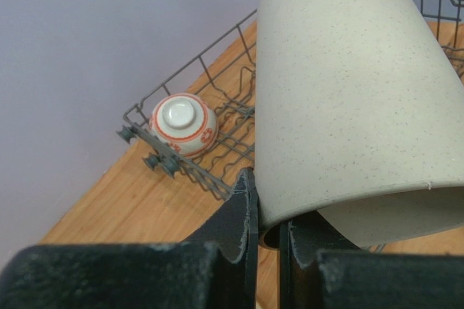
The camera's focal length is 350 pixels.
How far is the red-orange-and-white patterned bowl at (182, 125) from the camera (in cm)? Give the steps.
Actual size ≈ 10.5 cm
Opposite edges: (157, 104), (213, 142)
Apparent size = √((213 − 157)² + (142 − 104)²) = 68 px
Depth = focal length × actual size / apparent size = 350 × 10.5 / 68 = 54.0 cm
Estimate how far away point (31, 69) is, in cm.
47.8
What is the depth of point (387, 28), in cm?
11.5
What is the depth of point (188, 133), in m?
0.534
